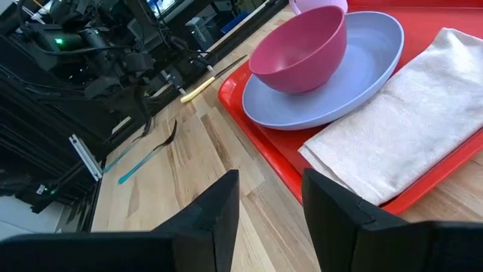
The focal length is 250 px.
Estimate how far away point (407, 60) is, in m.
0.324
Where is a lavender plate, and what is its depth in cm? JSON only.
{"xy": [284, 112], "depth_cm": 38.6}
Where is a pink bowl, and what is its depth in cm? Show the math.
Pixel: (289, 69)
Edges: (262, 81), (345, 25)
Span in pixels = sqrt((345 - 262)^2 + (81 - 25)^2) = 100 px
Actual span ≈ 12.6 cm
Depth = focal length * actual span / span in pixels = 250 * 12.6 / 100 = 31.5 cm
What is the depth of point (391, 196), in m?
0.217
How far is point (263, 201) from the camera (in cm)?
31.0
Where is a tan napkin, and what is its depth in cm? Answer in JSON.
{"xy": [376, 149], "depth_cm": 26.0}
